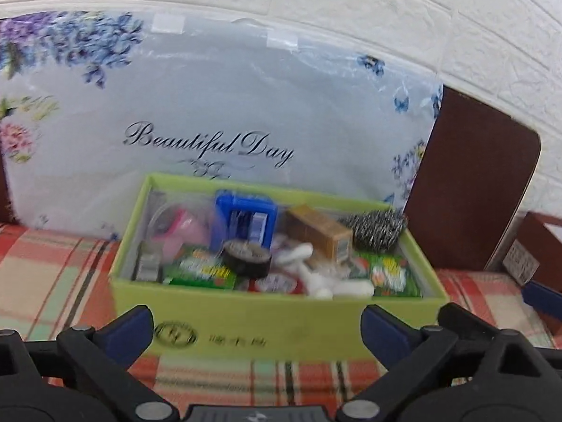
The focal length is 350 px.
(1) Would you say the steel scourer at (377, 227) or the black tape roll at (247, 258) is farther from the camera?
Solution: the steel scourer
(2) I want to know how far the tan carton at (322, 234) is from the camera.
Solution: around 32.9 centimeters
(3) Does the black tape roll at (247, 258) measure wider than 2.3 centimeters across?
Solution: yes
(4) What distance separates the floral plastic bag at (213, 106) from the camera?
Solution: around 32.9 centimeters
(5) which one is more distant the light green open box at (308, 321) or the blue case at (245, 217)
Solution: the blue case
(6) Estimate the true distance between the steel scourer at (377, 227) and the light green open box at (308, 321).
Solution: around 14.6 centimeters
